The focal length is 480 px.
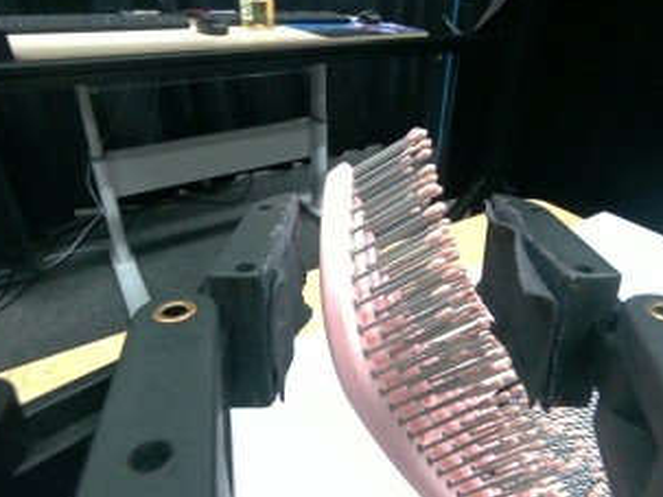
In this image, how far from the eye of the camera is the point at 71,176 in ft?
5.54

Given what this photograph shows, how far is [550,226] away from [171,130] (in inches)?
72.74

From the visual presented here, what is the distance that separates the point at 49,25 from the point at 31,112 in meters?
0.52

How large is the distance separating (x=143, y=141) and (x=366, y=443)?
169.7 centimetres

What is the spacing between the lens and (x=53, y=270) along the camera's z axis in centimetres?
163.7

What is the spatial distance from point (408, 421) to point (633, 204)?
1.35m

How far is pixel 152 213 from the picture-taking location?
6.488 feet

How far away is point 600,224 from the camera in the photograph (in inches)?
20.23

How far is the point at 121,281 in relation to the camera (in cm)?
152.4

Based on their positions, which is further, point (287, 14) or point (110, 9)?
point (287, 14)

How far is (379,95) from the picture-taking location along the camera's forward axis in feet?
7.50

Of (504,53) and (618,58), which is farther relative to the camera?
(504,53)

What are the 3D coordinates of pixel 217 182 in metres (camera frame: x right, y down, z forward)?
(-0.481, -0.280, 2.070)

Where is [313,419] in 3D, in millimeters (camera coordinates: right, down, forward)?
(-10, 107, 298)

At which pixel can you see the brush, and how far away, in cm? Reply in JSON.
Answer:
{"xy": [414, 318], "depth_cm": 8.8}

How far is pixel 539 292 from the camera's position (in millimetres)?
83

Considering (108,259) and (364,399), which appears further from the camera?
(108,259)

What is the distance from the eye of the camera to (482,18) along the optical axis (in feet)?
4.25
